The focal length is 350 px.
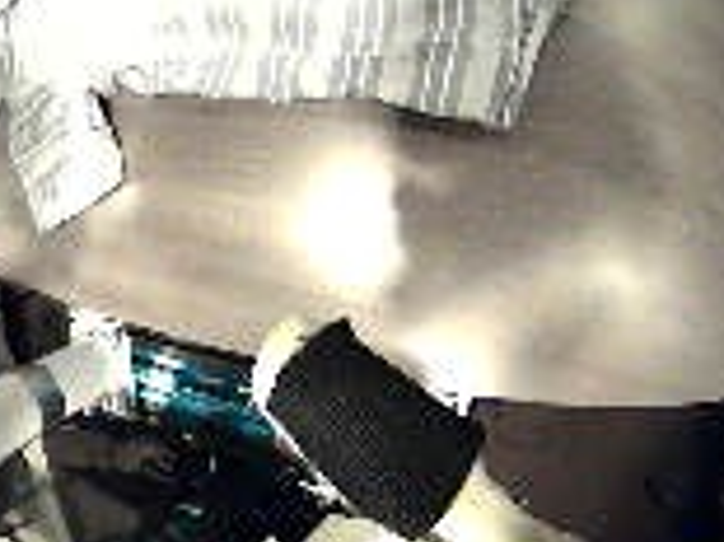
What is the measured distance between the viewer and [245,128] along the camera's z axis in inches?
10.87

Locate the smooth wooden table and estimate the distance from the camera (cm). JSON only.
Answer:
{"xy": [492, 240], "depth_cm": 28.0}

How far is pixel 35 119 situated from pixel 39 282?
0.224m

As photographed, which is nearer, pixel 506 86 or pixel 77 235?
pixel 506 86

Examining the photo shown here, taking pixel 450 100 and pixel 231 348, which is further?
pixel 231 348

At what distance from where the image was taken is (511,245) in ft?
0.917

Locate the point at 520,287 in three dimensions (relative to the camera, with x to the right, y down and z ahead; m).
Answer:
(0.127, 0.012, 0.285)

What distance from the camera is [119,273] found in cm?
31.7

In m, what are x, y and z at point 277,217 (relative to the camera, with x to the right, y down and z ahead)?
(-0.068, -0.046, 0.291)

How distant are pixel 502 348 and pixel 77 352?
525mm

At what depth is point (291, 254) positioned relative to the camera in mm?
296

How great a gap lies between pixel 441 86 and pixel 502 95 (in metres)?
0.043

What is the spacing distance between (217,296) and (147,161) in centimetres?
15.4

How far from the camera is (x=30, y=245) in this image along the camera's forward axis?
323mm

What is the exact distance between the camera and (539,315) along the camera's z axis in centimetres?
28.8

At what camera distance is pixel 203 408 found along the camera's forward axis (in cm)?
44.6

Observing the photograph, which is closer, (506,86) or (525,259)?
(506,86)

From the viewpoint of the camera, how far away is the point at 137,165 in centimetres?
29.0
